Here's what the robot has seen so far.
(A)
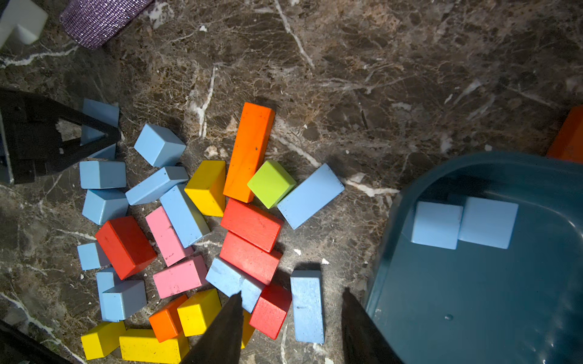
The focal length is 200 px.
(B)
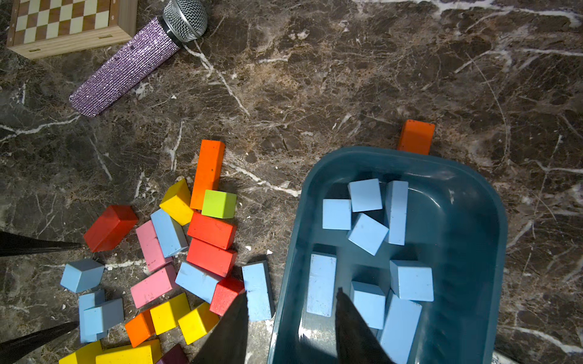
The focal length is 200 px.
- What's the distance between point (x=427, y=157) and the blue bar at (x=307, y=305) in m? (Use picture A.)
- 0.165 m
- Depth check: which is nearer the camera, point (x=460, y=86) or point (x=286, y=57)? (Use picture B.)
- point (x=460, y=86)
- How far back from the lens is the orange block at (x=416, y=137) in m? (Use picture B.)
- It's roughly 0.228 m from the lens.
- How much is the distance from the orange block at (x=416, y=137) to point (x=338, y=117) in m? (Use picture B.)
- About 0.091 m.
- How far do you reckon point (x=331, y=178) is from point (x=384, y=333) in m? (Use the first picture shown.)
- I get 0.144 m.
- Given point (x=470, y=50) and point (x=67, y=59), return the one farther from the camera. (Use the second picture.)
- Point (x=67, y=59), it's more distant.
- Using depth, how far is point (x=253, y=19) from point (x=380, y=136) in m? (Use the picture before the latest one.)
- My estimate is 0.165 m.
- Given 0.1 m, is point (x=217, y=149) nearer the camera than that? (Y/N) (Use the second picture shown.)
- N.
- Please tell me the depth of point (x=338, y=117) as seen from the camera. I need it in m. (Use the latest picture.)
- About 0.261 m.
